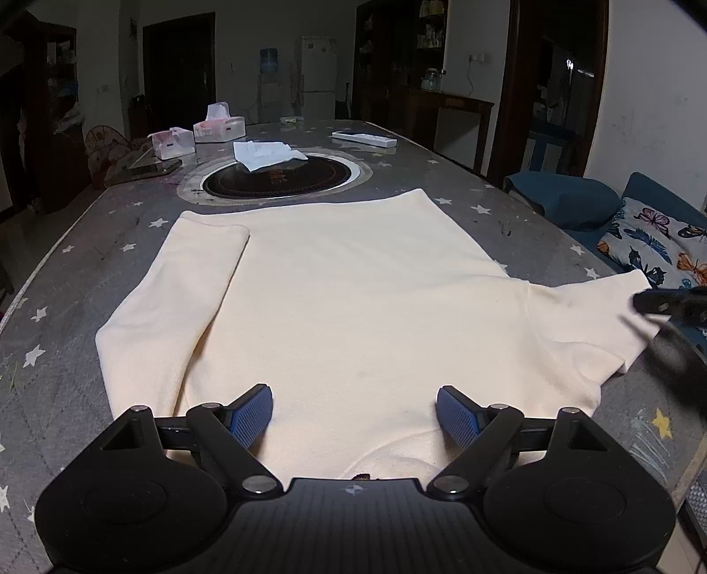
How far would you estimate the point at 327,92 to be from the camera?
3.760m

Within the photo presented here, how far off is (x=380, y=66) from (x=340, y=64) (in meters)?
0.715

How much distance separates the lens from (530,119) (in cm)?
203.1

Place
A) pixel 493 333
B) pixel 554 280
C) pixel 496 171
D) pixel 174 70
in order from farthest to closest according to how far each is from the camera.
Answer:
pixel 174 70 → pixel 496 171 → pixel 554 280 → pixel 493 333

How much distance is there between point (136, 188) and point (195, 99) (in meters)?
4.496

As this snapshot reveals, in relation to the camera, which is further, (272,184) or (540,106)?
(540,106)

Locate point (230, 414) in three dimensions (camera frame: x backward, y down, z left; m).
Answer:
(-0.104, 0.036, 0.043)

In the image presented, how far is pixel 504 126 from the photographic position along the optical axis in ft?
6.614

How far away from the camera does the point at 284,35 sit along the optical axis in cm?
329.5

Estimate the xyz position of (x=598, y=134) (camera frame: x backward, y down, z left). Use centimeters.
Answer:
(-130.0, -101.9, -140.7)

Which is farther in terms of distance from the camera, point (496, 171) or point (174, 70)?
point (174, 70)

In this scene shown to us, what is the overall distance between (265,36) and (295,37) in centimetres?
43.2

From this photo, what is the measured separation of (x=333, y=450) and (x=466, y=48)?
3096 mm

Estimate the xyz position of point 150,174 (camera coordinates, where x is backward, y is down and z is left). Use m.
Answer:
(-0.502, -0.262, 0.393)

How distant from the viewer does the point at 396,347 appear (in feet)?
0.640

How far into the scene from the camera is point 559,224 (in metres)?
1.099

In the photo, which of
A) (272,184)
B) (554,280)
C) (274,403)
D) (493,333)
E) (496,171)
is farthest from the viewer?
(496,171)

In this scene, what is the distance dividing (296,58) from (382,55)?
1183 mm

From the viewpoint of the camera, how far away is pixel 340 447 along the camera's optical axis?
5.65 inches

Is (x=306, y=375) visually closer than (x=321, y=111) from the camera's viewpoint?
Yes

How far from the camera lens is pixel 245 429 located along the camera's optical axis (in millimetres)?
112

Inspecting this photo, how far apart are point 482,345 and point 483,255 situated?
11.8cm

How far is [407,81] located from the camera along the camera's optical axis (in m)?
3.083
